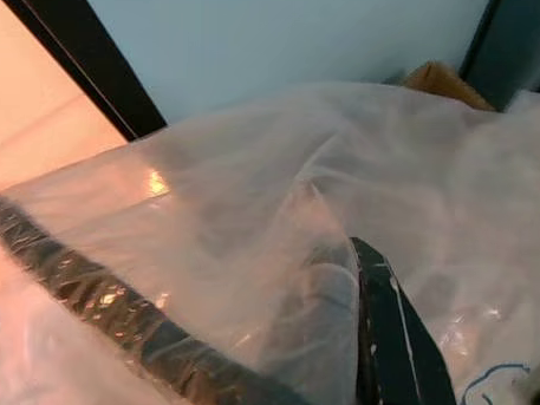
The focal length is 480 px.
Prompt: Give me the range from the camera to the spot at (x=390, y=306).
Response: 7.6 centimeters

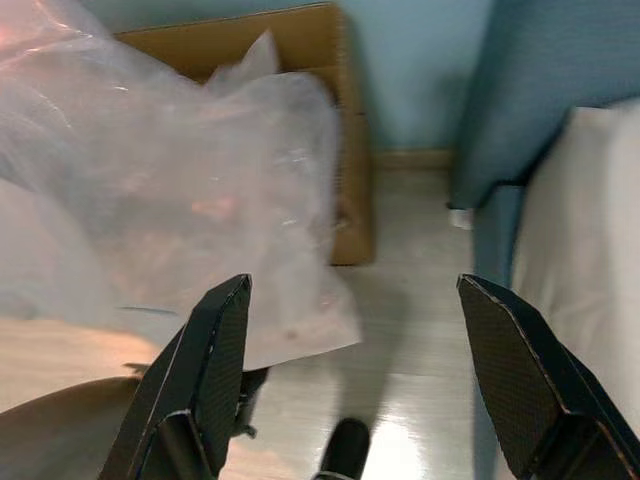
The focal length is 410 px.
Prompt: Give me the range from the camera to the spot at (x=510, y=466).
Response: 8.1 centimeters

